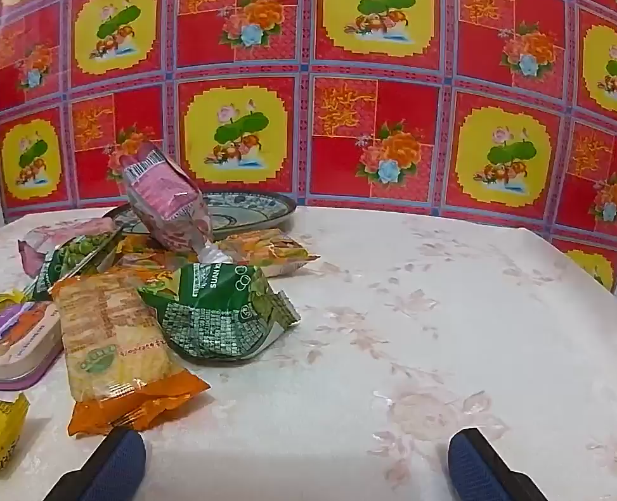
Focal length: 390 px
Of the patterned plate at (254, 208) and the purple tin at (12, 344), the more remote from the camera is the patterned plate.
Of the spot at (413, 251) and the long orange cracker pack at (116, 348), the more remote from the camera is the spot at (413, 251).
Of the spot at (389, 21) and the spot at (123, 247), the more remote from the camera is the spot at (389, 21).
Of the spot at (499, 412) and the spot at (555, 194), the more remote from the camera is the spot at (555, 194).
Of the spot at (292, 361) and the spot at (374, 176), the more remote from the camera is the spot at (374, 176).
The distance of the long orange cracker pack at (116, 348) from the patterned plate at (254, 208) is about 279 millimeters.
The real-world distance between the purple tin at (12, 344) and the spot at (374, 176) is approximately 361 millimeters.
